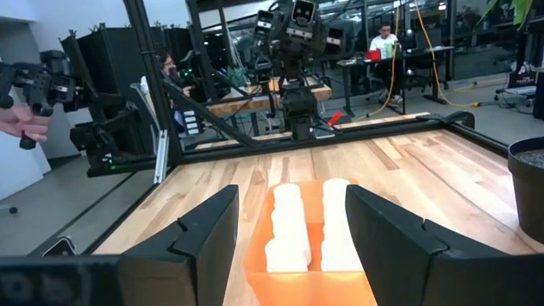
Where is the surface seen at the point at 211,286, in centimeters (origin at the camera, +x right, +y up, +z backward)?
(-1.6, -3.6, -7.6)

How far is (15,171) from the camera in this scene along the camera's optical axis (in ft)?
11.338

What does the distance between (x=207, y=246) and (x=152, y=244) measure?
0.013 metres

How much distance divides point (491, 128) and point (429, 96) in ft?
4.803

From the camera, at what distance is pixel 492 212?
14.86 inches

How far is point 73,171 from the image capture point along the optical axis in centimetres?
395.4

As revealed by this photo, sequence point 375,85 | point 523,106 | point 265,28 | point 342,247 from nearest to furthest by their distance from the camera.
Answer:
1. point 342,247
2. point 265,28
3. point 523,106
4. point 375,85

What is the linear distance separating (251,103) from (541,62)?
3723 millimetres

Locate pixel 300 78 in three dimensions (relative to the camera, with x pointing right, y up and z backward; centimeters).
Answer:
(7.0, 18.3, -69.2)

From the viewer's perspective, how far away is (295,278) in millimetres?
244

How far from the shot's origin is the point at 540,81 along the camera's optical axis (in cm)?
276.2

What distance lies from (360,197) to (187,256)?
0.186ft

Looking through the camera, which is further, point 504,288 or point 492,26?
point 492,26

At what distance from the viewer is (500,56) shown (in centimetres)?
393.4

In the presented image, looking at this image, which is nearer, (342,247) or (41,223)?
(342,247)

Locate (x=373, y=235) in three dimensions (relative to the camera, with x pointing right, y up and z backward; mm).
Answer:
(30, -24, -82)

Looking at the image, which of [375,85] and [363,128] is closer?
[363,128]

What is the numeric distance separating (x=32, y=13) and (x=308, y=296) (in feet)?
15.846

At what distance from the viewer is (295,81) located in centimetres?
69.7

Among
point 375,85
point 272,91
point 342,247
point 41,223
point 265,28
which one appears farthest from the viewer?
point 375,85

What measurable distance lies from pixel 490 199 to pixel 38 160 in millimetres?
4752

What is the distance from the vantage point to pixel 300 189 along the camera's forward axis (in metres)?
0.409

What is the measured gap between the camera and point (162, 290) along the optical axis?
1.98 inches
